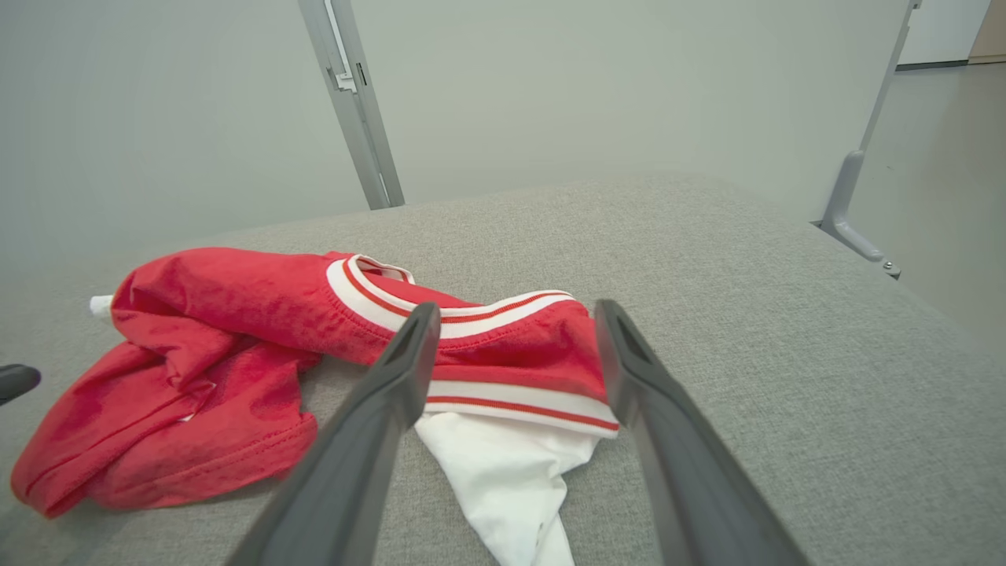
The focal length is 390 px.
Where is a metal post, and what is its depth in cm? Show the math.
Position in the image: (354, 101)
Endpoints: (334, 107), (375, 95)
Span in pixels = √((375 − 334)² + (107 − 95)²) = 43 px
Real span ≈ 7.4 cm
Depth = focal length × real span ÷ span in pixels = 390 × 7.4 ÷ 43 = 67.1 cm
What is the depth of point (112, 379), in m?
0.21
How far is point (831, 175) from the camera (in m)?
0.82
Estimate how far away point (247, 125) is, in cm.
67.9
